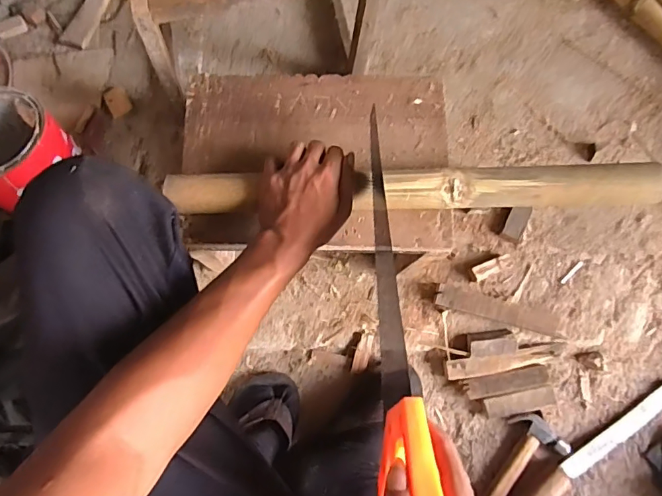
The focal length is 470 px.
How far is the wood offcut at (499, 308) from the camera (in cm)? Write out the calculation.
Edges: (435, 293), (560, 327)
Real span ≈ 19.9 cm
Span in pixels = √((560 - 435)² + (327 - 293)²) = 130 px
Distance from the camera = focal length · real span / span in pixels = 470 · 19.9 / 130 = 71.9 cm
